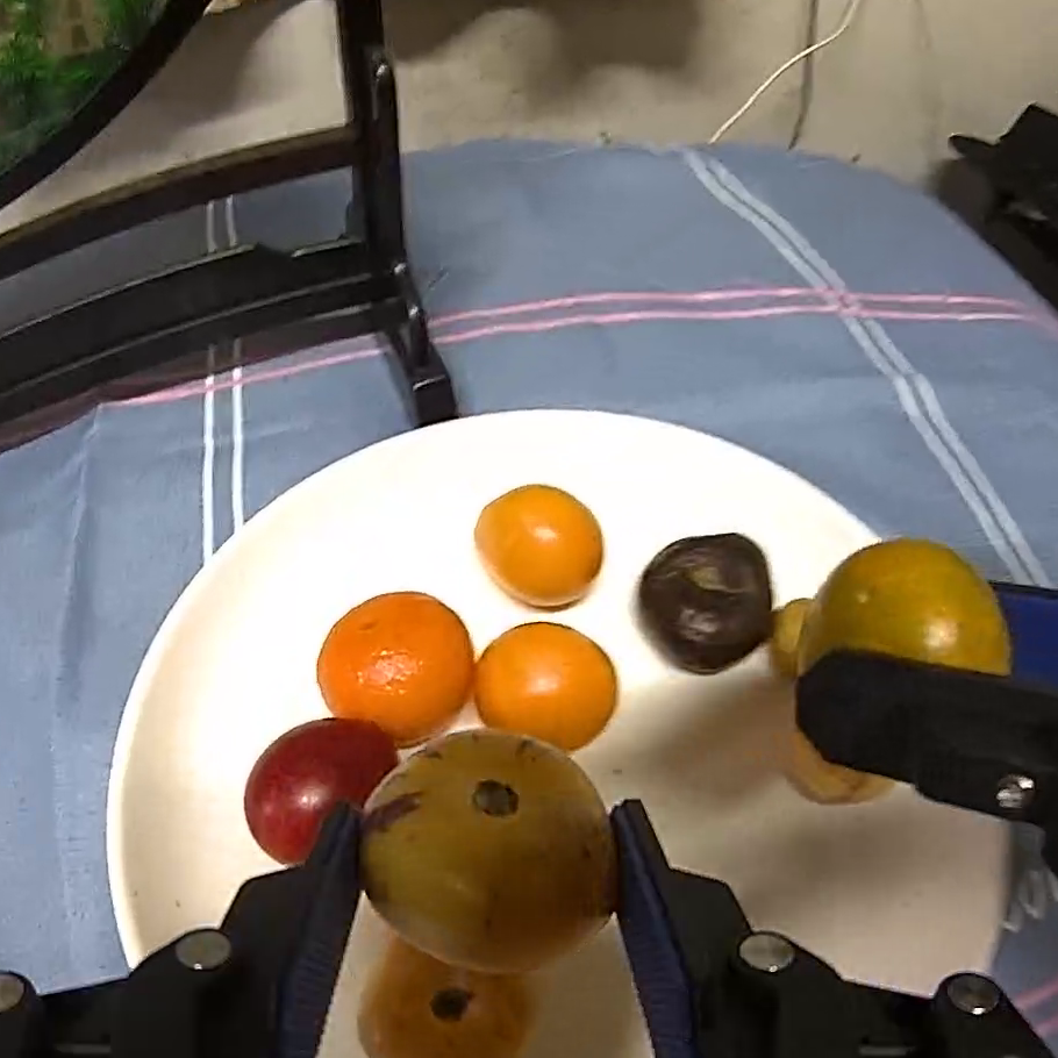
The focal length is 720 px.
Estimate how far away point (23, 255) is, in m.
0.20
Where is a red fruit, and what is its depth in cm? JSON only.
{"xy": [313, 788], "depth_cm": 16.0}
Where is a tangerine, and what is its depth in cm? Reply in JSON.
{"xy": [394, 666], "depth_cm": 18.3}
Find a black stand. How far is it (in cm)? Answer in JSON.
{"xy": [76, 360], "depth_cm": 25.8}
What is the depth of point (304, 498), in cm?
22.2
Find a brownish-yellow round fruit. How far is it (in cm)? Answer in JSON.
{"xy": [488, 850], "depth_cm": 10.5}
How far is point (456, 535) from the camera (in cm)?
23.4
